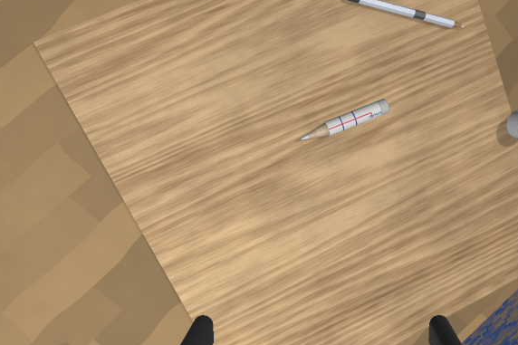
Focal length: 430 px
The marker at (350, 119): still ahead of the fingertips after they advance 40 cm in the direction they face? True or false?
False
Move the jaws to point at the marker at (350, 119): how far each way? In centimetres, please. Answer in a sentence.
Getting the TCP in line with the marker at (350, 119) takes 3 cm to the right and 6 cm up.
Before grasping the pencil at (401, 10), what lateral and vertical alignment move is needed? In centimetres, please. Answer in a sentence.
To face the pencil at (401, 10) head-on, the hand should translate 7 cm to the right and 16 cm up.
left/right + up/down from the gripper's centerline to the surface at (229, 103)
In centimetres, please. Answer in a sentence.
Lining up the fingers on the surface at (229, 103) means moving them 8 cm to the left and 8 cm up.
Left or right of the claw is the surface at (14, 276)? Answer in a sentence.
Aligning the TCP with the surface at (14, 276) requires a shift to the left.
To grab the surface at (143, 301), do I steer left or right? Answer in a sentence.
Aligning the TCP with the surface at (143, 301) requires a shift to the left.
